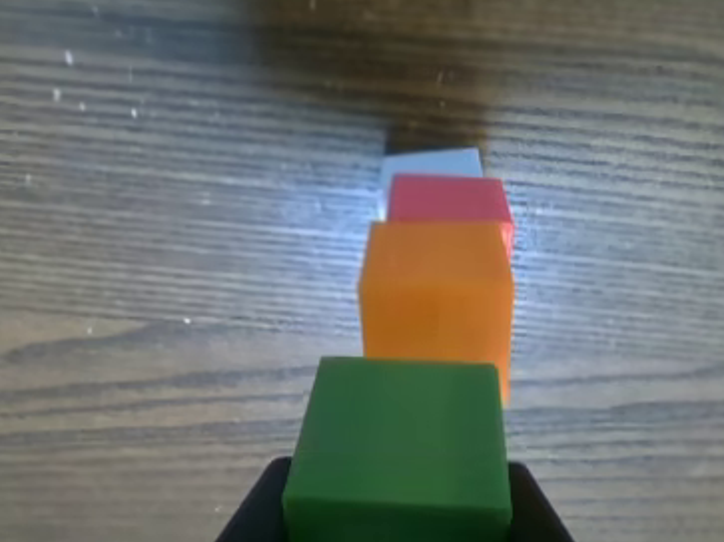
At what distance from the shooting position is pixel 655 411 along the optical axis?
0.210 metres

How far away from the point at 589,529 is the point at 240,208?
17.3cm

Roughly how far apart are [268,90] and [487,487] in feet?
0.422

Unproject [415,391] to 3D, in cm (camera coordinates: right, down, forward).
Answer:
(0.8, 1.7, 9.0)

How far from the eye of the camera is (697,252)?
0.602 feet

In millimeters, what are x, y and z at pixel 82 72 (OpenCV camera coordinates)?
(-73, -52, 178)

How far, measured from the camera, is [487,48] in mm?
165

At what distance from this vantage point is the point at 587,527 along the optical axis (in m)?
0.237

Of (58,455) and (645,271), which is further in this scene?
(58,455)

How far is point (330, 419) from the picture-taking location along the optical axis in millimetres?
87

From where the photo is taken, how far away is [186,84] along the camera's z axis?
0.581 feet

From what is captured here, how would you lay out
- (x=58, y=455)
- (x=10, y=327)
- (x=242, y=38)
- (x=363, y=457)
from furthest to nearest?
1. (x=58, y=455)
2. (x=10, y=327)
3. (x=242, y=38)
4. (x=363, y=457)

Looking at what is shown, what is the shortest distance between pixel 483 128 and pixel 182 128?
0.268 feet

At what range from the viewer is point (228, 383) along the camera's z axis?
220 mm

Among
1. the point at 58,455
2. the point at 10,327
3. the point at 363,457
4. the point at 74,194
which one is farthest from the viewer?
the point at 58,455

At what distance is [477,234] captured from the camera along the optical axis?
4.79 inches

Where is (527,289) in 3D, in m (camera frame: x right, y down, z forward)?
(0.050, 0.006, 0.194)

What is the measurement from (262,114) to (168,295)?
0.217 feet

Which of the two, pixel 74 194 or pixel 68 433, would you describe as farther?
pixel 68 433

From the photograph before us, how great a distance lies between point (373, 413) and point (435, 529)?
0.68 inches

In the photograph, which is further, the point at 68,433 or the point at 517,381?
the point at 68,433

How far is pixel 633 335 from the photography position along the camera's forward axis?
19.8cm

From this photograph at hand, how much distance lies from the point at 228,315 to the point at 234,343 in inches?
0.41
